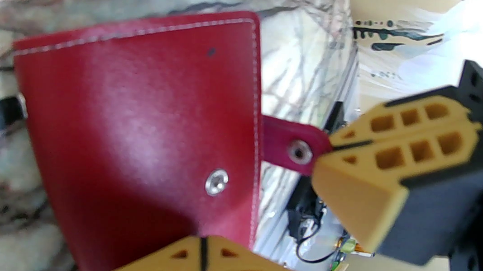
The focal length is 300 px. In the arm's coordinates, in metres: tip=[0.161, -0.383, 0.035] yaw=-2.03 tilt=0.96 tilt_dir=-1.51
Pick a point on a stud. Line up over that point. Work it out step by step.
Stud: at (216, 183)
Going straight down, the gripper lands at: (131, 214)
Offset right in the image: about 0.007 m
Offset up in the image: about 0.019 m
Image right, in the arm's axes = (cos(yaw), sin(yaw)) = (cos(-2.03), sin(-2.03)) = (-0.443, -0.896)
Image up, in the arm's axes = (-sin(yaw), cos(yaw)) = (0.896, -0.443)
Move = offset right * image right + offset up * image up = 0.007 * (-0.443, -0.896) + 0.019 * (0.896, -0.443) = (0.014, -0.015) m
Goal = tip + move = (0.161, -0.383) + (0.014, -0.015) = (0.175, -0.398) m
Length of the move = sqrt(0.014^2 + (-0.015)^2) = 0.021 m
Lined up before the move (within 0.02 m)? 0.021 >= 0.02, so no
